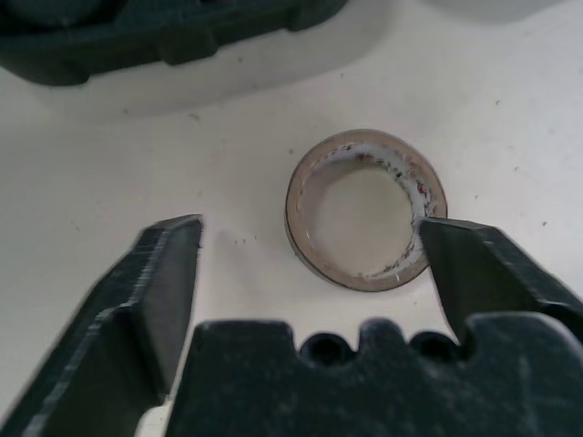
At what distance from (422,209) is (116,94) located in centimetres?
11.4

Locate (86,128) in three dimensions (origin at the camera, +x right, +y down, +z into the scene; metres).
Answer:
(-0.070, -0.030, 0.125)

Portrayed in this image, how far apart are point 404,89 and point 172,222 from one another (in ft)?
0.327

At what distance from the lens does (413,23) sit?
142 millimetres

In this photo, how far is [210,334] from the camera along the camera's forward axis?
5.4 cm

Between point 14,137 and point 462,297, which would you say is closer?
point 462,297

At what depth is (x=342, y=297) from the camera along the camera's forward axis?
123mm

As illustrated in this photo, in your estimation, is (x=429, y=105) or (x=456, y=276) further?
(x=429, y=105)

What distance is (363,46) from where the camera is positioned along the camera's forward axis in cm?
13.9

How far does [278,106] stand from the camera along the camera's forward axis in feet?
0.434

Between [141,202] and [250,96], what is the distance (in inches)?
2.12

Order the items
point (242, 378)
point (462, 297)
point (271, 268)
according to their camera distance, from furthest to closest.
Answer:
1. point (271, 268)
2. point (462, 297)
3. point (242, 378)

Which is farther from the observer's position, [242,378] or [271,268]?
[271,268]

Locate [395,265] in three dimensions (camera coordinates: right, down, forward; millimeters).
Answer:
(36, 17, 121)

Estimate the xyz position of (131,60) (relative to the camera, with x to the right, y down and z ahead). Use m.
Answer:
(-0.053, -0.052, 0.121)

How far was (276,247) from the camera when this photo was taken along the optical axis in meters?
0.124

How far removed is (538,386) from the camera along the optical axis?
0.154ft

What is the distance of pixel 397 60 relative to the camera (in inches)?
5.47

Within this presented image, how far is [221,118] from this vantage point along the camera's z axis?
130mm

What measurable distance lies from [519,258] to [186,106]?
11.1 centimetres

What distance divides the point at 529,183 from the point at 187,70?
134 millimetres

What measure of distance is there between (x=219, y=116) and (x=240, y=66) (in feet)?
0.069

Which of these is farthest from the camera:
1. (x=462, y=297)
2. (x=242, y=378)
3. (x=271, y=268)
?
(x=271, y=268)
